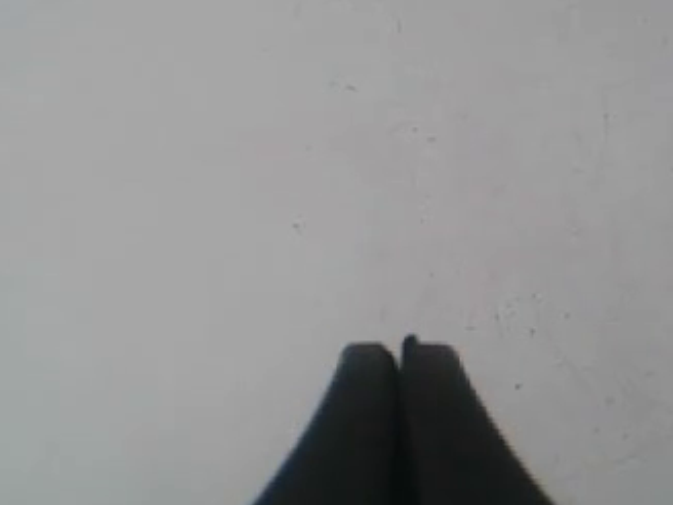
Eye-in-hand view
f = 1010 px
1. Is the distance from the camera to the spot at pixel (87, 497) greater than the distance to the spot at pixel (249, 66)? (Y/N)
N
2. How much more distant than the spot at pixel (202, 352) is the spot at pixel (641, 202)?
Approximately 4.6 cm
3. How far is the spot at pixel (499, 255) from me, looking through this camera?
Approximately 31.4 cm
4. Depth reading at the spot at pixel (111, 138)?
Approximately 34.5 cm
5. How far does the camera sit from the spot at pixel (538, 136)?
Approximately 35.3 cm
